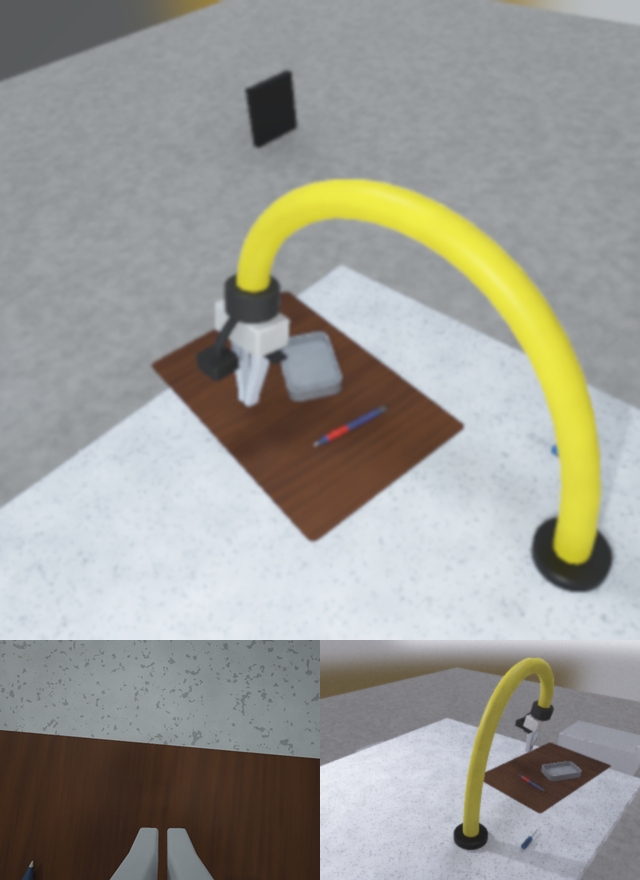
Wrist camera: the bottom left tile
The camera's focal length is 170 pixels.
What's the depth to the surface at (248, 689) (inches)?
approx. 5.5 inches
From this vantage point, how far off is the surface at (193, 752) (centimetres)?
approx. 13.7 centimetres
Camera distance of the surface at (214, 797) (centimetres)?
approx. 13.4 centimetres
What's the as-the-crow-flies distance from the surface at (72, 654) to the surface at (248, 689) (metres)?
approx. 0.152 metres
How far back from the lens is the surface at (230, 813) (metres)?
approx. 0.132 metres
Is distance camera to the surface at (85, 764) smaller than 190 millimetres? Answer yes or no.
yes
